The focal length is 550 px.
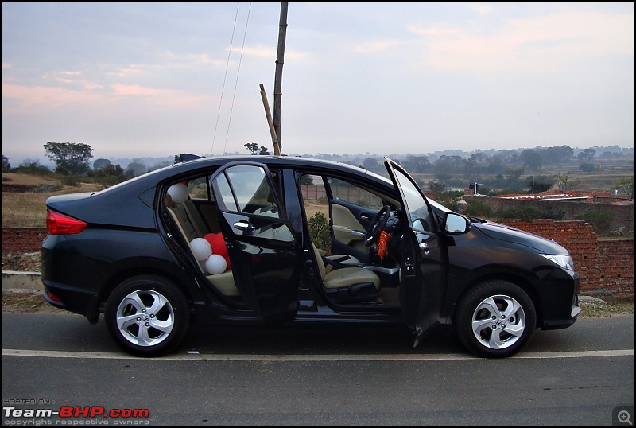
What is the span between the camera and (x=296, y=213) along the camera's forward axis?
4.64m

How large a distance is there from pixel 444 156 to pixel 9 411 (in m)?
9.66

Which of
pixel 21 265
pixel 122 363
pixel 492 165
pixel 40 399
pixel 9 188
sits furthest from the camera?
pixel 9 188

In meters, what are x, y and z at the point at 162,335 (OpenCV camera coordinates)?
(-1.32, 1.03, 4.64)

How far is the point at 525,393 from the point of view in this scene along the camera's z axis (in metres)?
4.09

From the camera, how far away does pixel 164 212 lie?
15.7ft

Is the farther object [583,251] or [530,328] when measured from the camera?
[583,251]

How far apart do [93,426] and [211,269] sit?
1.71 m

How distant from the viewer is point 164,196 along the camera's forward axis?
15.8 ft

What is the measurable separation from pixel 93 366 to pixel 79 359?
0.85 feet

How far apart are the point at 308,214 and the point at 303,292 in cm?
89

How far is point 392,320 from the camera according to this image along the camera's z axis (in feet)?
15.3

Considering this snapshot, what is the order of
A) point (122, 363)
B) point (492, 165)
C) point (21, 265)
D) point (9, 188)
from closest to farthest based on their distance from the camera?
point (122, 363), point (21, 265), point (492, 165), point (9, 188)

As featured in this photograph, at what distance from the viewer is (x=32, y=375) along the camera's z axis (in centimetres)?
434

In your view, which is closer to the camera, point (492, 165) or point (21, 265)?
point (21, 265)

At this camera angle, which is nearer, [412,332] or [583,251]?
[412,332]

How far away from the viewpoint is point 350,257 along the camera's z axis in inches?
226

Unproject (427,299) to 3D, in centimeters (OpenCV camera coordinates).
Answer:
(87, 68, 434)

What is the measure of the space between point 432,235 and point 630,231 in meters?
9.35

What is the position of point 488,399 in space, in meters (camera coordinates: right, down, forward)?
(1.24, 1.35, 3.96)

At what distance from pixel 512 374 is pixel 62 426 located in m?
3.37

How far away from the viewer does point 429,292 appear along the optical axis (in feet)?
14.3

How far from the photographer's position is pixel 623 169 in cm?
1018
